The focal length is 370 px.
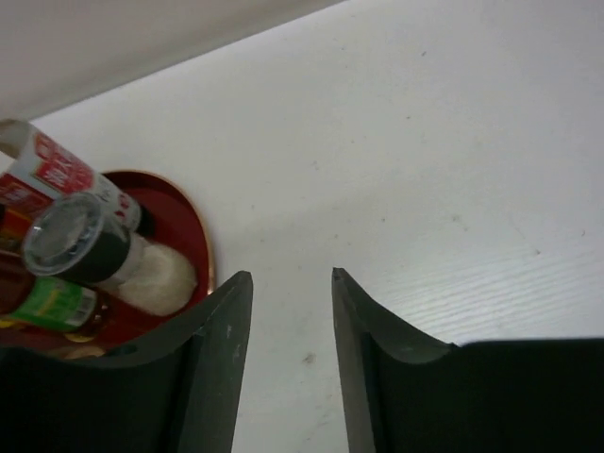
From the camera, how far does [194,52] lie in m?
0.529

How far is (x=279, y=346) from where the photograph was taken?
312 millimetres

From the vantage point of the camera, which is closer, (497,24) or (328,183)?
(328,183)

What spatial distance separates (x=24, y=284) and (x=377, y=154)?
1.072ft

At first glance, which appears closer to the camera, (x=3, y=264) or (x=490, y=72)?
(x=3, y=264)

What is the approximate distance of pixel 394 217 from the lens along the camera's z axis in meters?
0.334

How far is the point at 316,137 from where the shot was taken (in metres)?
0.397

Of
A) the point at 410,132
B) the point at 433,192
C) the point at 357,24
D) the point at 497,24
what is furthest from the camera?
the point at 357,24

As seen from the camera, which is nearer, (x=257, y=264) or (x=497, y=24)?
(x=257, y=264)

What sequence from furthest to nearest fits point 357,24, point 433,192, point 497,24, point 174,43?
point 174,43
point 357,24
point 497,24
point 433,192

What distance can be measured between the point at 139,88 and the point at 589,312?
22.41 inches

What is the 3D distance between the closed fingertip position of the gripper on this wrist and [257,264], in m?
0.206

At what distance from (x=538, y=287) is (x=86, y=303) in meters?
0.389

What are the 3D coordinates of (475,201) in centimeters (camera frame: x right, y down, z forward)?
(14.9, -2.5, 32.0)

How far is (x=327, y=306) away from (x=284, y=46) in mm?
341

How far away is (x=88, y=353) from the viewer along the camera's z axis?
1.167ft

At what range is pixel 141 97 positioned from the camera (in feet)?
1.669

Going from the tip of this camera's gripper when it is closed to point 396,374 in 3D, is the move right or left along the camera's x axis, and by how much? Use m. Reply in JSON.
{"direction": "right", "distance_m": 0.016}

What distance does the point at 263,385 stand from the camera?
30.2cm

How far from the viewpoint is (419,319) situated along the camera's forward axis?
29.2 cm

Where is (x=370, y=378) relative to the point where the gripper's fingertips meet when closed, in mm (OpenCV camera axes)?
(16, 6, -86)

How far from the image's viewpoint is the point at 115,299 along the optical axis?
37.1cm

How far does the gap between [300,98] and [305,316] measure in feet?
0.821

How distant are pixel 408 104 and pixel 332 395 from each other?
0.289 m

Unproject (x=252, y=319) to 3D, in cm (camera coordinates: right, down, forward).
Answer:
(-4.5, 8.0, 32.9)

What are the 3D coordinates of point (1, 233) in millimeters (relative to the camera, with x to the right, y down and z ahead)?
(-271, 3, 328)

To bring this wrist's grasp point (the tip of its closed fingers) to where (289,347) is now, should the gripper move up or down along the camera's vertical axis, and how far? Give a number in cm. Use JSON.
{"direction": "down", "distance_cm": 7.9}
